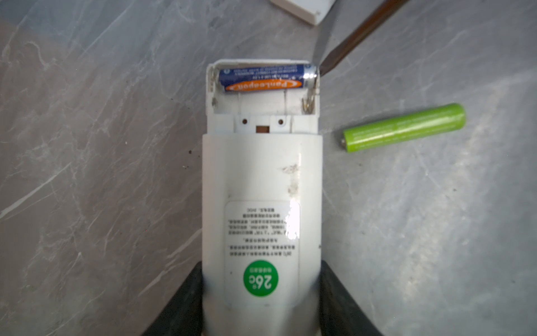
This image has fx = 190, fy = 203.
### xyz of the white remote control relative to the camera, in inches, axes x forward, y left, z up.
3.1, 0.0, -0.4

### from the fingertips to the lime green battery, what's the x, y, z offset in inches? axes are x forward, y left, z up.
-0.6, -2.3, 2.6

